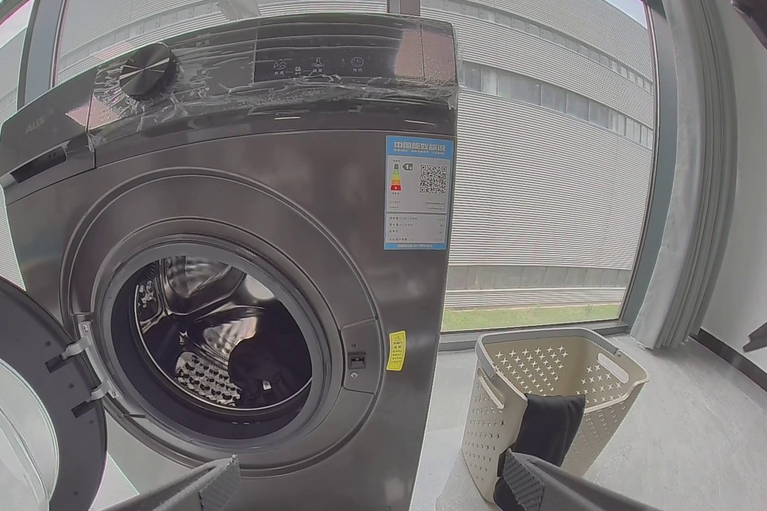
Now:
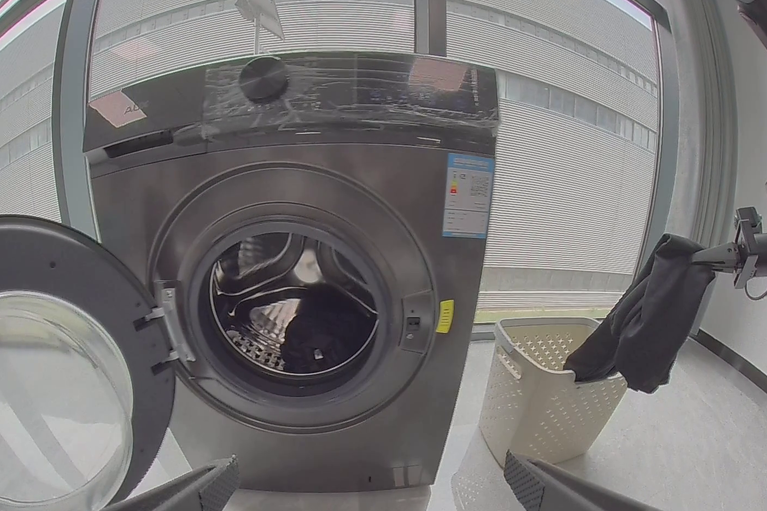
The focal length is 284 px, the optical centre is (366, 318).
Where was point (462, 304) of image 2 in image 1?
[421, 331]
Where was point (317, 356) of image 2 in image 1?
[265, 386]
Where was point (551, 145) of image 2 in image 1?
[540, 137]
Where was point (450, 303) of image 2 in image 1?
[402, 335]
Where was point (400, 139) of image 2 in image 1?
[317, 123]
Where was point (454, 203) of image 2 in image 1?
[398, 204]
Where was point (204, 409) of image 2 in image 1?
[143, 448]
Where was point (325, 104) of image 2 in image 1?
[215, 89]
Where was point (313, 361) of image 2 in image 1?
[260, 393]
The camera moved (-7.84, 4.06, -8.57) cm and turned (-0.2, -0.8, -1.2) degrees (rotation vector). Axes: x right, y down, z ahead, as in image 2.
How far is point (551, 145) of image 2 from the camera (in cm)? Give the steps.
Match in image 1: (540, 137)
Lens distortion: too large to triangulate
Depth by eye ≈ 100.6 cm
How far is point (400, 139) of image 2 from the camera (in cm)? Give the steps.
Match in image 1: (317, 123)
Lens distortion: too large to triangulate
Depth by eye ≈ 30.6 cm
